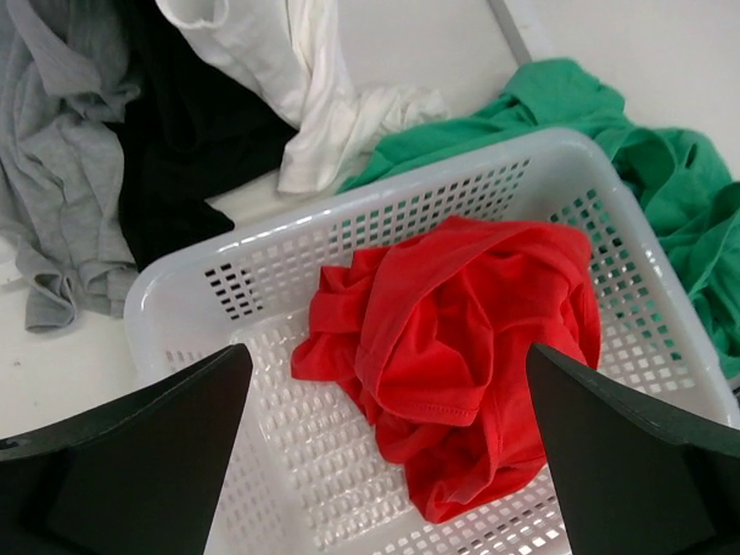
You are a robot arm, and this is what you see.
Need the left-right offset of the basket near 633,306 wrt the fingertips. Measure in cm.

It's 18.5 centimeters to the right.

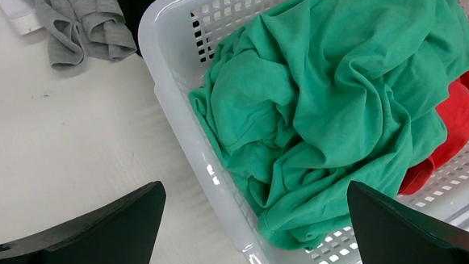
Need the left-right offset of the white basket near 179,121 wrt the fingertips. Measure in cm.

It's 5.8 centimeters to the left.

